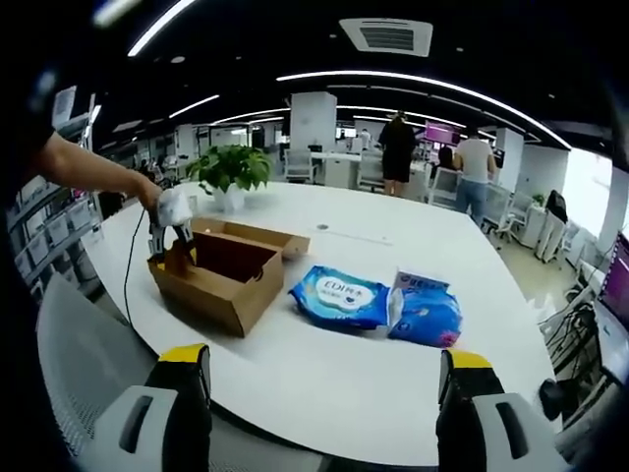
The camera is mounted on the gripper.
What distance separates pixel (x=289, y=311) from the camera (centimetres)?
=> About 38.3 centimetres
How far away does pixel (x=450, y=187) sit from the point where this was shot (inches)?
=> About 84.8 inches
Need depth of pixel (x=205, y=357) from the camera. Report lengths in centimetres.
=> About 9.1 centimetres
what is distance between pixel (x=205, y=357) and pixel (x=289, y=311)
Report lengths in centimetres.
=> About 29.7 centimetres
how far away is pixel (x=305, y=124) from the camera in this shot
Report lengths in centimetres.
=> About 483.8 centimetres
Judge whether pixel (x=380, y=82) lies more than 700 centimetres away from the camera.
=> No
